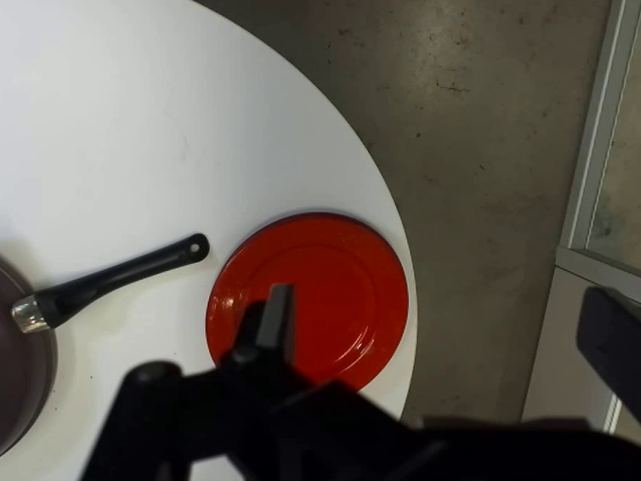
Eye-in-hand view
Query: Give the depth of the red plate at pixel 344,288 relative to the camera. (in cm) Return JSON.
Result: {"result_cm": 58.9}
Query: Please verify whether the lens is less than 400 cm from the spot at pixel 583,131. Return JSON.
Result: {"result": true}
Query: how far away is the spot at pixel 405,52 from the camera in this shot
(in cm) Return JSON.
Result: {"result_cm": 128.4}
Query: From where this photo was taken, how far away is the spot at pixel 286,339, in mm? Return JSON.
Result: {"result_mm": 129}
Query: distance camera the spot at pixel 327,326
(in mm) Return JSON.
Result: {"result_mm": 593}
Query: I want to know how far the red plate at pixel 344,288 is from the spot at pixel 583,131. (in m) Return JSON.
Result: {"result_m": 1.202}
